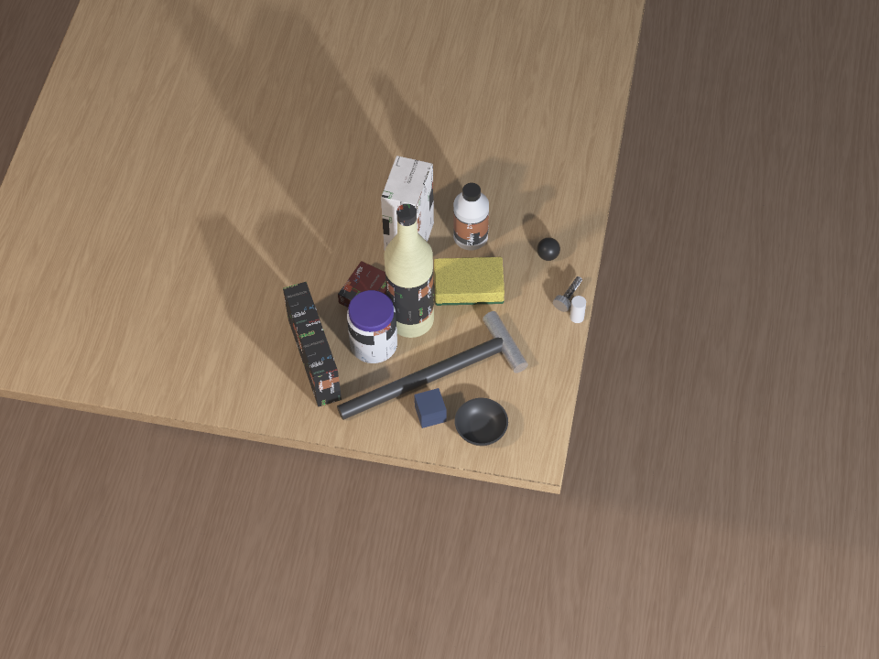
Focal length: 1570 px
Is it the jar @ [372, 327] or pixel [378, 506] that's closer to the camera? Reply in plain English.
It looks like the jar @ [372, 327] is nearer.

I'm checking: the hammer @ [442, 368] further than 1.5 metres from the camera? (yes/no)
yes

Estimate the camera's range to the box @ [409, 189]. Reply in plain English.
2.54 metres or so.

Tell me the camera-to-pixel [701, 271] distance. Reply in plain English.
Around 3.64 metres.

